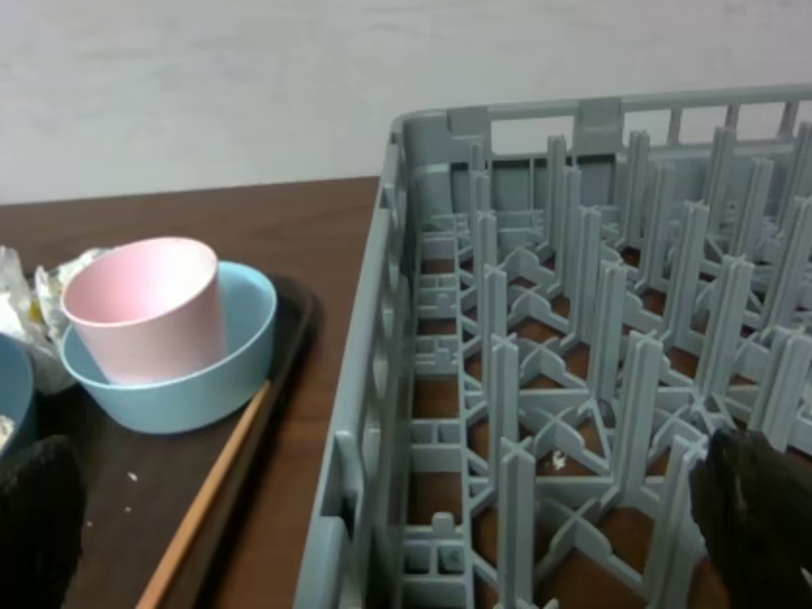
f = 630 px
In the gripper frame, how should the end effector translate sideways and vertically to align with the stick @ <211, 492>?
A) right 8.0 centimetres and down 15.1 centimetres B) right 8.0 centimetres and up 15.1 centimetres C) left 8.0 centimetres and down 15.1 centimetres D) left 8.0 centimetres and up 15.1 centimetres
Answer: C)
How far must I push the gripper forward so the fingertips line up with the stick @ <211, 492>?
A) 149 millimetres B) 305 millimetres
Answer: A)
